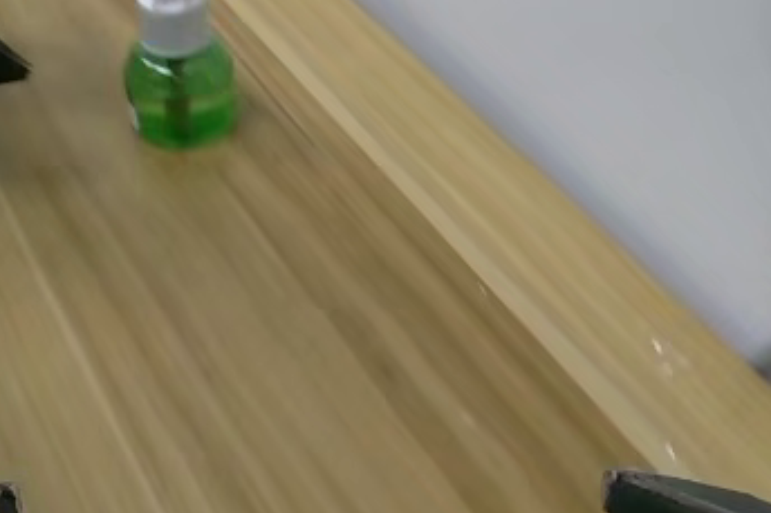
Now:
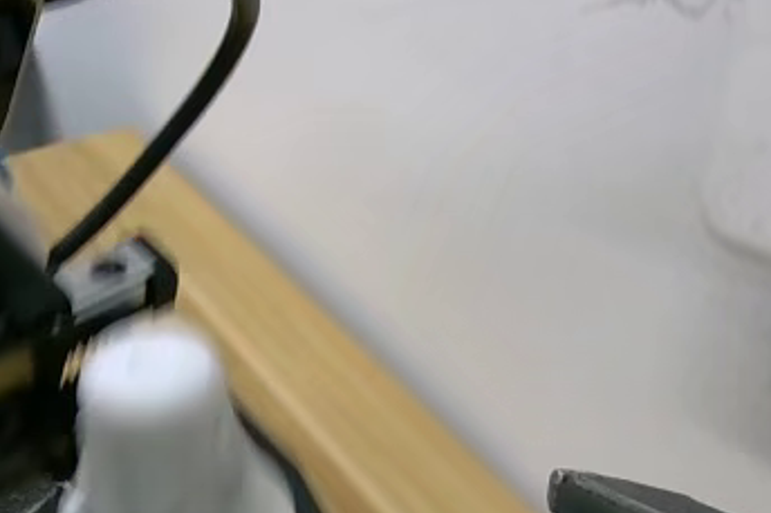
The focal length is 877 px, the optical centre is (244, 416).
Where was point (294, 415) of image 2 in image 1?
[327, 110]
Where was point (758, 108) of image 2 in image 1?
out of view
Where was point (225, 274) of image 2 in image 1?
out of view
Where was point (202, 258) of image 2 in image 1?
out of view
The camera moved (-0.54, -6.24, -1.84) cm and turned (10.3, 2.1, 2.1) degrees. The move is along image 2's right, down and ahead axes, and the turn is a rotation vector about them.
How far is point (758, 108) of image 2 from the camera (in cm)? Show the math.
Same point in image 1: out of view, so can't triangulate
Estimated depth ≈ 16.0 cm
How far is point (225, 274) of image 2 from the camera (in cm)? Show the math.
Same point in image 1: out of view, so can't triangulate
Estimated depth ≈ 48.5 cm
